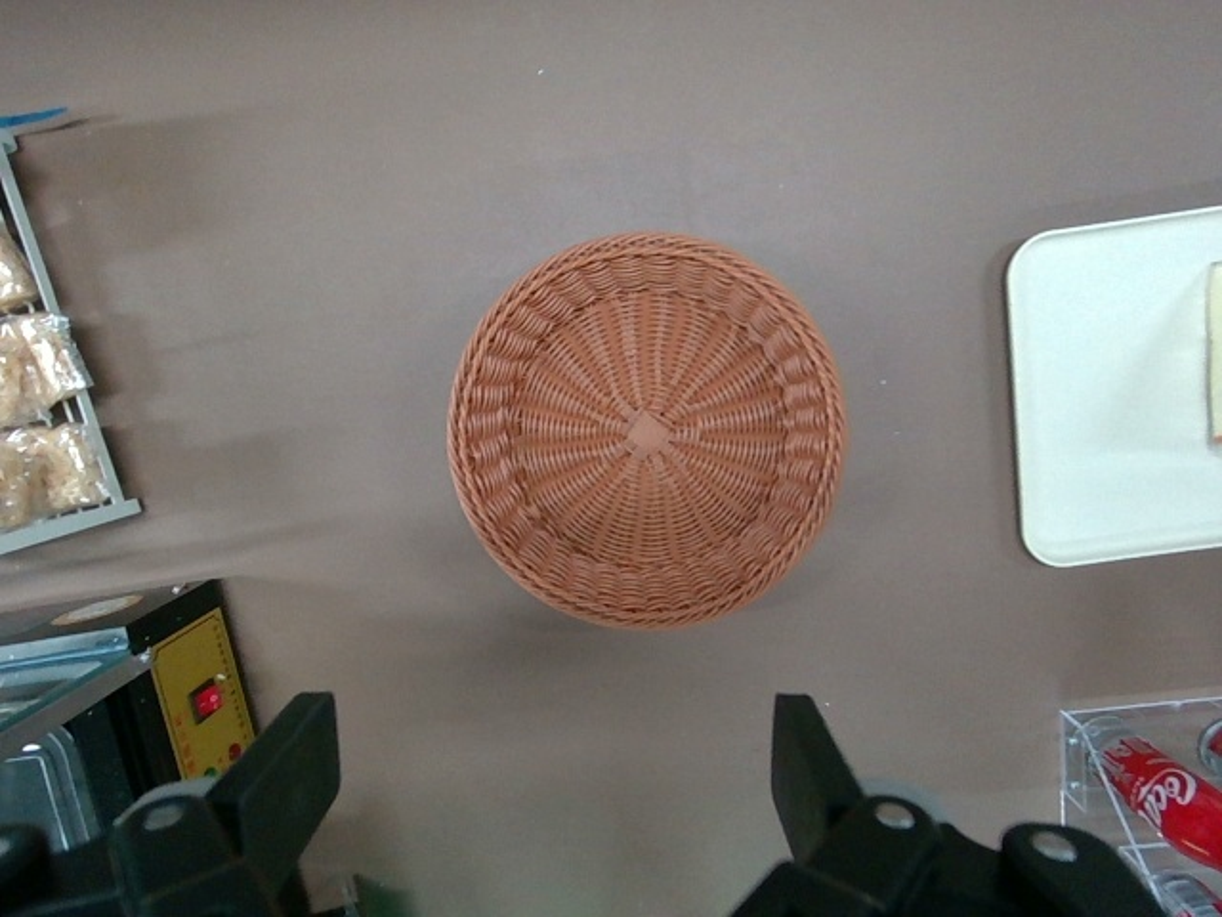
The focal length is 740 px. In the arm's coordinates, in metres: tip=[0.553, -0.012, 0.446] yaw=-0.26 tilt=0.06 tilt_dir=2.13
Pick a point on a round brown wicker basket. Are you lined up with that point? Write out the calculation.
Round brown wicker basket: pixel (646, 409)
Spot straight below the gripper: (622, 467)
Gap right in the image ~ 0.019 m
Gap up in the image ~ 0.045 m
Image right, in the arm's axes = (cos(yaw), sin(yaw)) = (cos(-0.26), sin(-0.26)) = (0.966, -0.257)
Image up, in the arm's axes = (-sin(yaw), cos(yaw)) = (0.257, 0.966)
Move = gap right * image right + gap up * image up = 0.019 * (0.966, -0.257) + 0.045 * (0.257, 0.966) = (0.030, 0.039) m
Goal = tip + move = (0.553, -0.012) + (0.030, 0.039) = (0.583, 0.027) m
Length of the move = sqrt(0.030**2 + 0.039**2) = 0.049 m
Lined up (within 0.02 m)? 0.049 >= 0.02, so no
